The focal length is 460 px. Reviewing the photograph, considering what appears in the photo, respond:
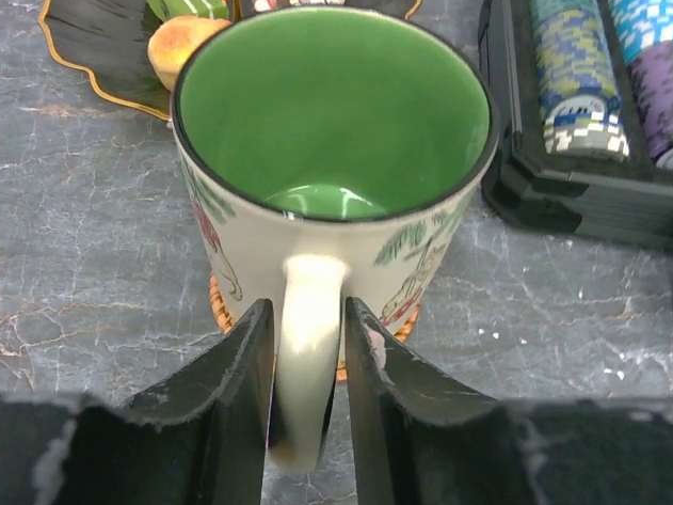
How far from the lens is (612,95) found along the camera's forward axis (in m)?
0.24

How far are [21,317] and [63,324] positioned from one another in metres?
0.02

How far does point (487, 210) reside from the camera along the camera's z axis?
0.27m

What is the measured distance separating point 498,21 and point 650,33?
83 mm

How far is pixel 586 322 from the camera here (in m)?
0.24

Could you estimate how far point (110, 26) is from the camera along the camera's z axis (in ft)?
1.01

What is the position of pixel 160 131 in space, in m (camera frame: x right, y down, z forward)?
(-0.112, -0.076, 0.286)

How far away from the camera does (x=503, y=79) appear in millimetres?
265

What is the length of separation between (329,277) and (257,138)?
91 millimetres

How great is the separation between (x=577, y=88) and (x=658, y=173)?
0.06 metres

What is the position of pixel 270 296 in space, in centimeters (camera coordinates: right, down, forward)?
(-2.2, 1.5, 15.3)

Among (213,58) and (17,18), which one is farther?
(17,18)

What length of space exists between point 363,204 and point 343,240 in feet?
0.35

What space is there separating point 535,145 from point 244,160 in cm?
14.2

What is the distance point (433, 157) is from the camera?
0.19 meters

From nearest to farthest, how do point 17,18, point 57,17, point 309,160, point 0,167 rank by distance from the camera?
point 309,160
point 0,167
point 57,17
point 17,18

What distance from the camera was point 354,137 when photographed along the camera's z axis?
20.7 centimetres

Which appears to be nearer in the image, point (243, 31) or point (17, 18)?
point (243, 31)

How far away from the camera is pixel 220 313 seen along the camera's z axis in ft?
0.73

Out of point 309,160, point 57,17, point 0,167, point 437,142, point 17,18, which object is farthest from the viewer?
point 17,18

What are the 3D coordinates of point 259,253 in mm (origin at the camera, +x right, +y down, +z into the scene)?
(-23, 0, 136)

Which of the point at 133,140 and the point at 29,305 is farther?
the point at 133,140

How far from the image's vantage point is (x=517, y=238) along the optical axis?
0.26m
